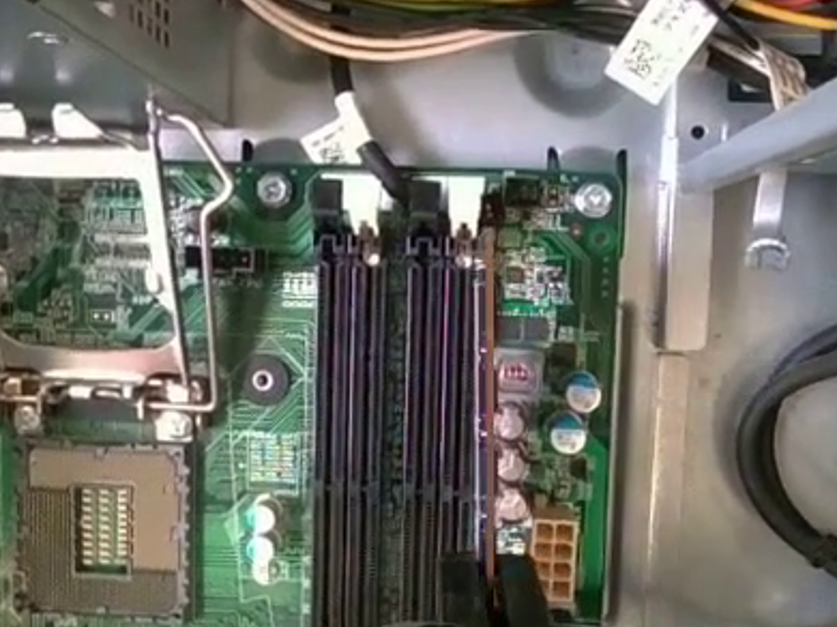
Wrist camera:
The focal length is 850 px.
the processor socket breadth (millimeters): 40
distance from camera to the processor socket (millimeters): 199
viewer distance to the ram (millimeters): 188
